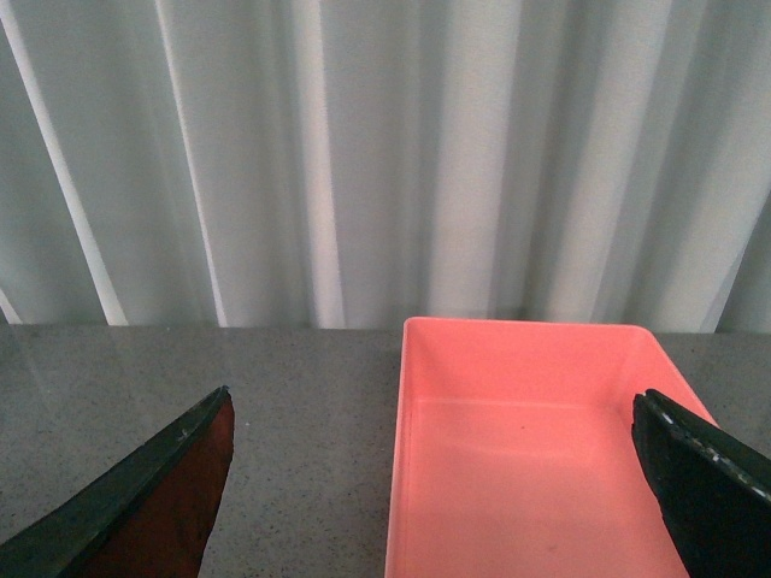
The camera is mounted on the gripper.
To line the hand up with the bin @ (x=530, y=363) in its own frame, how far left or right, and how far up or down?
Right: 141 mm, then down: 240 mm.
